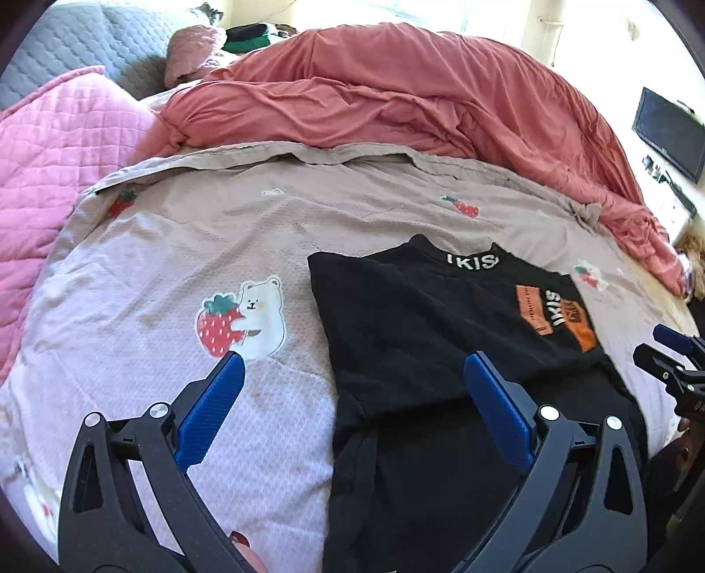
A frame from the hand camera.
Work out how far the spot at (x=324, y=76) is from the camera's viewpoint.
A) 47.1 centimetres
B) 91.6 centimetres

A

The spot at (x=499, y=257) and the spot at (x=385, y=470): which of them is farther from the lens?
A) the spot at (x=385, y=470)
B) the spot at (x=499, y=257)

B

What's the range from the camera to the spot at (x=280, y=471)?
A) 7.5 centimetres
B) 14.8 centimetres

B

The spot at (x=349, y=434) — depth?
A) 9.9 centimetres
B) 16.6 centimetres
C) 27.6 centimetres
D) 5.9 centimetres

B

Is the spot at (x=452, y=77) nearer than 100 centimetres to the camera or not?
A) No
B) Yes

B

